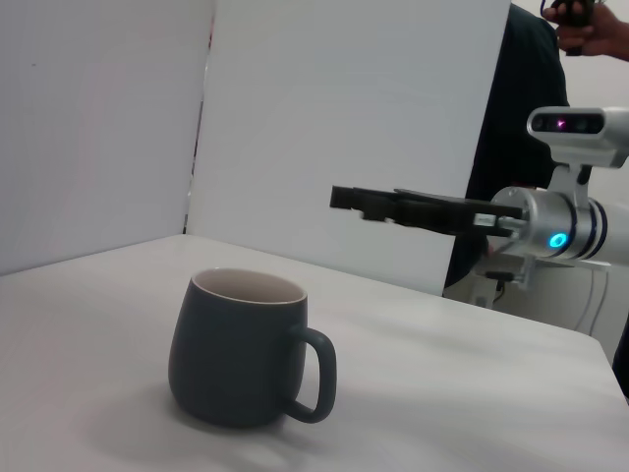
Give the depth of the surface at 206,81 relative to the camera. A rough figure will do. Tell me briefly.
It's 0.91 meters away.

which is nearer, the surface at 30,418 or the surface at 24,20
Tell me briefly.
Pretty sure it's the surface at 30,418.

Need depth of the surface at 427,348 from the camera. A rough figure will do. Tell me briefly.
It's roughly 0.61 meters from the lens.

Find out if the surface at 14,310 is farther than 0.2 meters from the camera
Return a boolean.
True

The surface at 607,322 and the surface at 17,92: which one is nearer to the camera? Tell me briefly.
The surface at 17,92, by the look of it.

Length of the straight line joining the surface at 30,418 and the surface at 17,92? A rough figure will do. Tell me briefly.
That's roughly 0.34 meters.

Taking depth into account, what's the distance between the surface at 14,310 and the surface at 206,81? A rough figure will do. Tell me briefly.
About 0.49 meters apart.

